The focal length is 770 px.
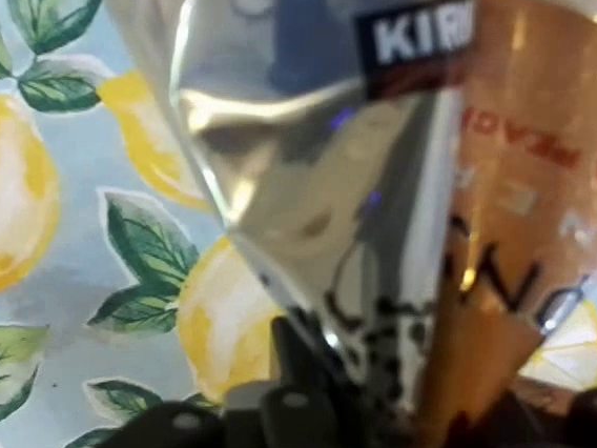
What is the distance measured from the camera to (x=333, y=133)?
0.122 metres

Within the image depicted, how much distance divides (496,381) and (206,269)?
20.0 centimetres

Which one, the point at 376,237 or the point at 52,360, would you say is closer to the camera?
the point at 376,237

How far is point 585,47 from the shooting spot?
0.410ft

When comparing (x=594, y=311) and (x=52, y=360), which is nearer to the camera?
(x=52, y=360)

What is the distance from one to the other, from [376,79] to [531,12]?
0.026m

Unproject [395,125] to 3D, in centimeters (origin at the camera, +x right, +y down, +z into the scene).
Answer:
(1.4, -1.5, 12.1)

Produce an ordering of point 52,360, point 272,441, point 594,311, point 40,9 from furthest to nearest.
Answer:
point 594,311, point 52,360, point 40,9, point 272,441

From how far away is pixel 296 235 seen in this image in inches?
4.98

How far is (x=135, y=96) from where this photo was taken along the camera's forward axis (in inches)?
11.77

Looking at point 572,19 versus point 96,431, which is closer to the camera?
point 572,19

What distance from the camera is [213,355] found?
321 mm

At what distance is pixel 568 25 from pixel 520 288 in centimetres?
4.1

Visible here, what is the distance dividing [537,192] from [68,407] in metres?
0.248

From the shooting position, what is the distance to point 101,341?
31.4cm

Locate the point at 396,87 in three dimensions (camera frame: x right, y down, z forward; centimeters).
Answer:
(1.4, -2.0, 12.0)

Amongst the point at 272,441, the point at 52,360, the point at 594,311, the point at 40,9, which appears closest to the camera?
the point at 272,441

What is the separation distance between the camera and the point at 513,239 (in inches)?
4.98

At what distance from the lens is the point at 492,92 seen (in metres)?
0.126

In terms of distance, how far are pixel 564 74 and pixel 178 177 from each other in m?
0.202

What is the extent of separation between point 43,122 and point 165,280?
8.0 cm

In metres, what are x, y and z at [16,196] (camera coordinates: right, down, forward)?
(-0.113, -0.011, 0.299)

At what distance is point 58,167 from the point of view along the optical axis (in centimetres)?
30.0
